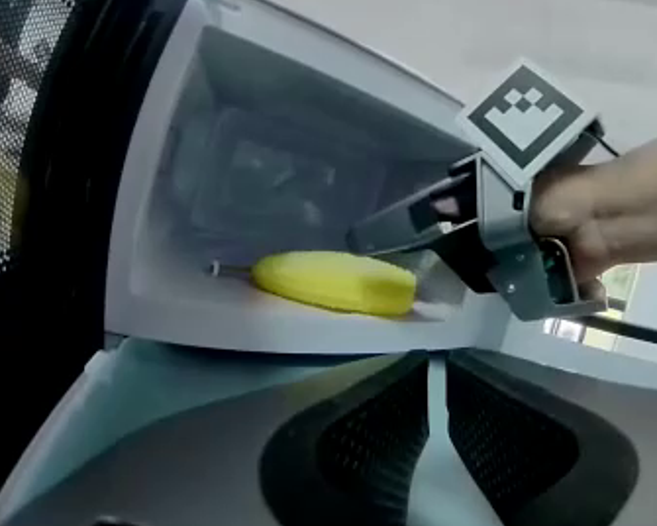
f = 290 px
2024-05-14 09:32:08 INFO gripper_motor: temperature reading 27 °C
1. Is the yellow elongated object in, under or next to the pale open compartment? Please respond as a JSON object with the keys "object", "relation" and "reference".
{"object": "yellow elongated object", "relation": "in", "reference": "pale open compartment"}
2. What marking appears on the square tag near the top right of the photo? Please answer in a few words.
A dark square with a white, blocky pattern
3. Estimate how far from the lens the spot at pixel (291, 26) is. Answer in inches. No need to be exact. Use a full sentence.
The camera's distance to the spot at pixel (291, 26) comes out to 6 in.
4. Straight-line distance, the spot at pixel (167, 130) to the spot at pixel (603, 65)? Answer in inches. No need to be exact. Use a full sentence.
A straight line from the spot at pixel (167, 130) to the spot at pixel (603, 65) would be 173 in long.
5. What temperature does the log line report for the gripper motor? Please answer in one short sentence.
The reported gripper motor temperature is 27 °C.
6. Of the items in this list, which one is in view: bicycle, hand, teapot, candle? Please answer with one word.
Hand
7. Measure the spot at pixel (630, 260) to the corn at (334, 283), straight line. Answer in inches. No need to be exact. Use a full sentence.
The actual distance between the spot at pixel (630, 260) and the corn at (334, 283) is close to 9 in.
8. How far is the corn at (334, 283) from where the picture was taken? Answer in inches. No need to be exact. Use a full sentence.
Along the camera's viewing axis, the corn at (334, 283) is 11 in out.
